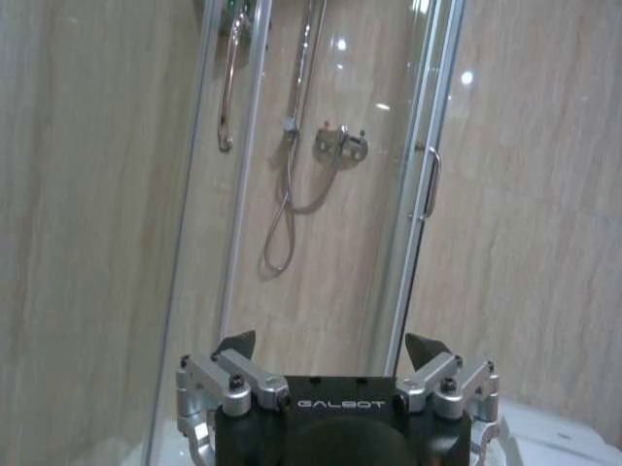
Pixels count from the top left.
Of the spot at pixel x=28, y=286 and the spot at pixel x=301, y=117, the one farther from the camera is the spot at pixel x=301, y=117.
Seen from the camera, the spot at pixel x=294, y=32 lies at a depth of four feet.
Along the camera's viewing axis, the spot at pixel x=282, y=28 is four feet out.
